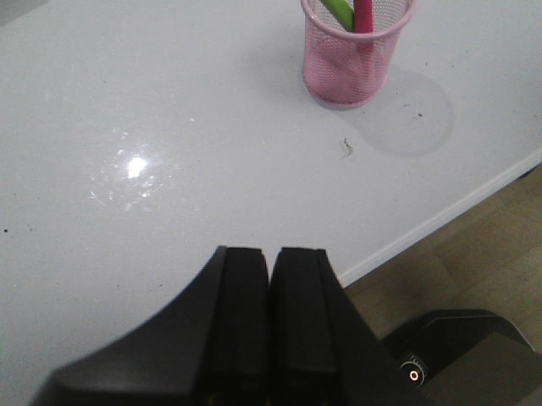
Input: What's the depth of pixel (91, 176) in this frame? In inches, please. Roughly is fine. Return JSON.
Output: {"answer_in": 15}
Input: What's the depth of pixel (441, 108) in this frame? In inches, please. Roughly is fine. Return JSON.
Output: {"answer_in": 15}
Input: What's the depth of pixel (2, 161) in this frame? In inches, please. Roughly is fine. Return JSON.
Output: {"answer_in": 15}
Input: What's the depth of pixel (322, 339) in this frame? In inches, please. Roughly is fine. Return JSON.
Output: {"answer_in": 3}
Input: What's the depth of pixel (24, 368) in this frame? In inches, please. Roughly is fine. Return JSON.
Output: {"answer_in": 13}
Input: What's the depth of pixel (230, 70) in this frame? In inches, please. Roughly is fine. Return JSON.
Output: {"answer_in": 16}
